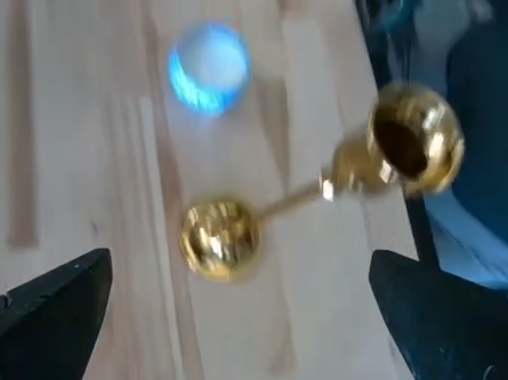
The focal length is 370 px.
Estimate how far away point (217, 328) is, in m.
0.271
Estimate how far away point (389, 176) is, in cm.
11.2
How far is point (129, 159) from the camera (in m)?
0.285
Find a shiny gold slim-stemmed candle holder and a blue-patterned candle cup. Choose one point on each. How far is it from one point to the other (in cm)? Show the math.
Shiny gold slim-stemmed candle holder: at (404, 152), depth ≈ 11.5 cm
Blue-patterned candle cup: at (209, 64), depth ≈ 29.3 cm
Gap in the image plane ≈ 11.4 cm
Depth gap = 29.3 − 11.5 = 17.8 cm
Straight-line distance = √(gap in the image plane² + depth gap²) = √(11.4² + 17.8²) = 21.1 cm
